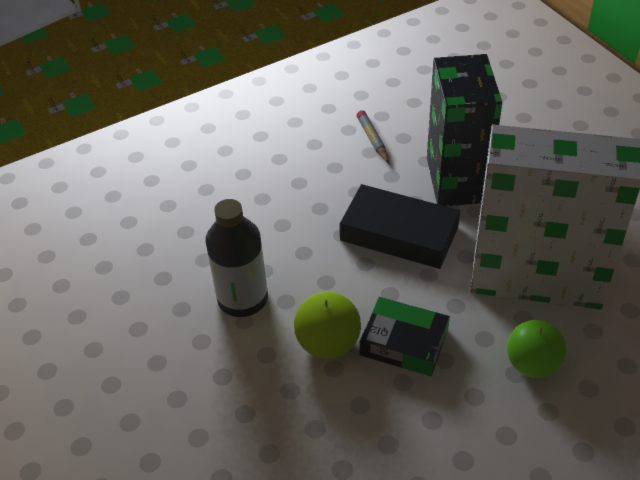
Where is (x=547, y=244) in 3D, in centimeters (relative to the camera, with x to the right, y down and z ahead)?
(24.9, 0.5, 99.2)

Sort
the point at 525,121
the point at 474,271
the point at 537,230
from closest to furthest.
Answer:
the point at 537,230 → the point at 474,271 → the point at 525,121

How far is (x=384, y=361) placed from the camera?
1.016 meters

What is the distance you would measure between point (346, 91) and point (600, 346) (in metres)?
0.542

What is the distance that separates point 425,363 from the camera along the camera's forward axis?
0.989 m

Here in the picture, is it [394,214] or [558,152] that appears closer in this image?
[558,152]

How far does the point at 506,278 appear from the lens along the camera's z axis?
1.047 metres

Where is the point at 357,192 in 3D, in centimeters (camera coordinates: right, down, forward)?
(4.8, -6.0, 115.4)

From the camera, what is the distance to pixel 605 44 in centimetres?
143.2

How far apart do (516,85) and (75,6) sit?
71.24 inches

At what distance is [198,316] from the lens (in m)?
1.072

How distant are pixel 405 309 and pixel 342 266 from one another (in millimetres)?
118

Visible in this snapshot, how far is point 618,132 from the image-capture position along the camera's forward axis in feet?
4.129

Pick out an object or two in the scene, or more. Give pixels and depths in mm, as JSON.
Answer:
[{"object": "box", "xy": [404, 336], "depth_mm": 1007}]

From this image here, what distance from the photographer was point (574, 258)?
1001mm

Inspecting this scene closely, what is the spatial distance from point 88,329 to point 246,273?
0.683 ft

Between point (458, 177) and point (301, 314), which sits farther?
point (458, 177)

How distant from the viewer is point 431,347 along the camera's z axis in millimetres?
996
